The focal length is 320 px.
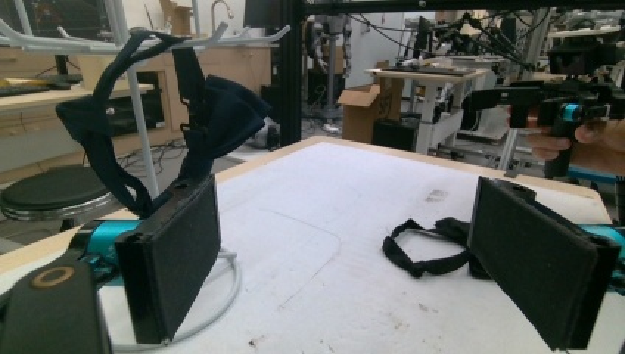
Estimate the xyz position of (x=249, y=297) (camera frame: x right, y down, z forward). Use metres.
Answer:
(-0.056, 0.106, 0.282)

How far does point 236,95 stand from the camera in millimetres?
198

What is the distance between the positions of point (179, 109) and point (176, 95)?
130 mm

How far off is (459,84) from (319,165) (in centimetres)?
258.6

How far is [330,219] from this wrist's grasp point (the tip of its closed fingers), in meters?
0.30

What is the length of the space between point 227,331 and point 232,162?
7.272 ft

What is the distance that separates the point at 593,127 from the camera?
334 mm

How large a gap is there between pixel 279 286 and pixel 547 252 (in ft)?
0.84

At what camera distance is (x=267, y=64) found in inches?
141.19

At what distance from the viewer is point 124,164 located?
93.64 inches

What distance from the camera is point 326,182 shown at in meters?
0.52

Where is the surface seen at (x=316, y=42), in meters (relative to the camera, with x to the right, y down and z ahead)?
(0.039, -1.530, 3.627)

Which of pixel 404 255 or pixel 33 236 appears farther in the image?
pixel 33 236

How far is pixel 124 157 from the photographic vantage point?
250.8 centimetres

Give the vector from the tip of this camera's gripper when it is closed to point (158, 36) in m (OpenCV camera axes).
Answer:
(-0.091, -0.081, 0.054)

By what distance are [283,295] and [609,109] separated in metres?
0.35

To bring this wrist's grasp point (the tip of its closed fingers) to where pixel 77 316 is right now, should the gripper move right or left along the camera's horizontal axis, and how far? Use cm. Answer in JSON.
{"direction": "left", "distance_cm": 4.6}

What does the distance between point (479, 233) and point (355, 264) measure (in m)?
0.24

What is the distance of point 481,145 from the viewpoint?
2933mm

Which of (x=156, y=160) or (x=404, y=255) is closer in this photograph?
(x=404, y=255)

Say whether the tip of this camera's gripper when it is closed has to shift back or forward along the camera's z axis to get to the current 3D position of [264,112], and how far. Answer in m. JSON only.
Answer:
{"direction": "forward", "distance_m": 0.091}

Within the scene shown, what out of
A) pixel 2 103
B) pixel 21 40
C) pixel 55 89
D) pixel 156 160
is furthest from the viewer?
pixel 156 160

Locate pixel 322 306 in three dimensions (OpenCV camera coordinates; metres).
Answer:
(0.008, 0.111, 0.275)

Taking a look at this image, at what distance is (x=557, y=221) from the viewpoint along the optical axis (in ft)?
0.22

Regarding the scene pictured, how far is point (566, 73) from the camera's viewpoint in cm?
34.6

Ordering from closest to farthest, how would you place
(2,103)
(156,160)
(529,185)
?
(529,185) → (2,103) → (156,160)

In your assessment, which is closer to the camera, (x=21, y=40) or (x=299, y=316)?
(x=21, y=40)
